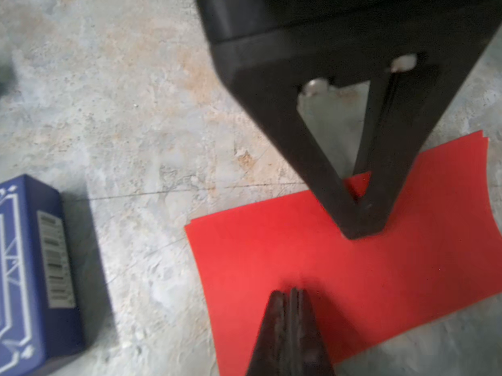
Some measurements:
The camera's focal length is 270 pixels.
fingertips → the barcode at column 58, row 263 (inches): 3.2
